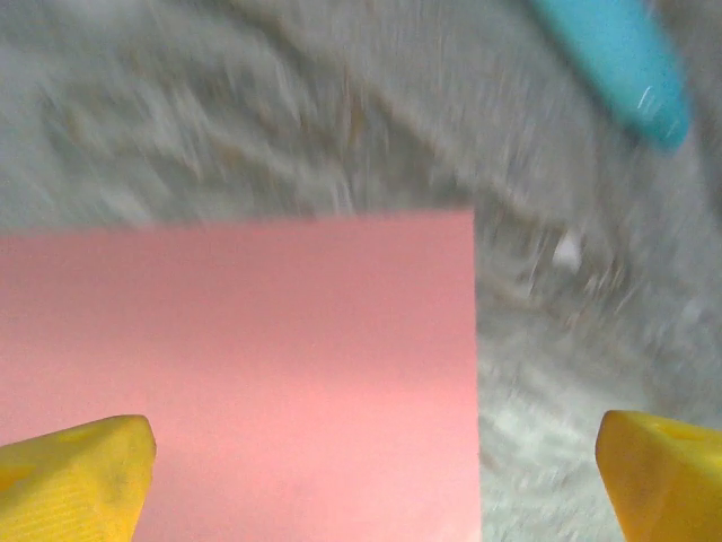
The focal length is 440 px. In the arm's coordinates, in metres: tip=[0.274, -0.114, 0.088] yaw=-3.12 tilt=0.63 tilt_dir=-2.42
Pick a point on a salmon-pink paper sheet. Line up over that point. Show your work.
Salmon-pink paper sheet: at (295, 358)
Spot straight below the gripper: (270, 358)
Offset right in the picture ≈ 0.009 m
Offset up in the picture ≈ -0.001 m
Picture right, in the arm's axes = (cos(yaw), sin(yaw)) = (cos(-3.12), sin(-3.12)) = (-1.000, -0.022)
Picture up, in the arm's axes = (-sin(yaw), cos(yaw)) = (0.022, -1.000)
Move = offset right × picture right + offset up × picture up = 0.009 × (-1.000, -0.022) + (-0.001) × (0.022, -1.000) = (-0.009, 0.001) m
New position = tip + move = (0.274, -0.114) + (-0.009, 0.001) = (0.265, -0.113) m
Length of the move = √((-0.009)² + 0.001²) = 0.009 m
Already lined up (within 0.02 m)? 0.009 < 0.02, so yes
